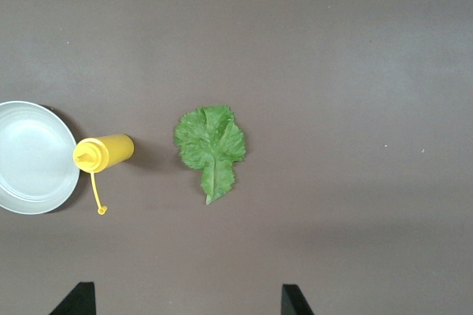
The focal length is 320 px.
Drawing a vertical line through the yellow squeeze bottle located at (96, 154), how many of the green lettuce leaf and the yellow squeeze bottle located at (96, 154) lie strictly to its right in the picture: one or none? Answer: One
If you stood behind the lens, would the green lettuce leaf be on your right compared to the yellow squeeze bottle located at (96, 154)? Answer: Yes
